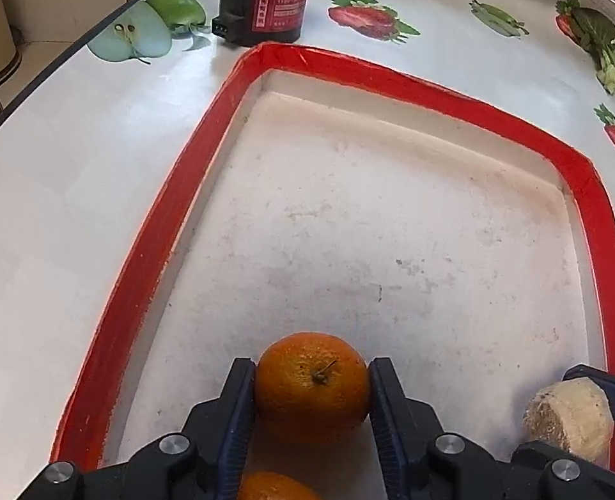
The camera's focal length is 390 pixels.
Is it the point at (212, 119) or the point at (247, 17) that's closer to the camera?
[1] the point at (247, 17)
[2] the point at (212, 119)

2

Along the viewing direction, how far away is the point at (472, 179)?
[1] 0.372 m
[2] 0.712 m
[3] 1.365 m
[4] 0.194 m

4

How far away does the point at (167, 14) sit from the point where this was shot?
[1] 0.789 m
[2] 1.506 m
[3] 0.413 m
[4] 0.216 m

4

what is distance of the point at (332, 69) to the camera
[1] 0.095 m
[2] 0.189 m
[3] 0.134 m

2

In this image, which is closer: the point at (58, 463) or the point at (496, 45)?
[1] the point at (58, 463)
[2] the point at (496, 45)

1

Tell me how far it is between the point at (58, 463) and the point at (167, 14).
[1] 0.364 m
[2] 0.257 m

2

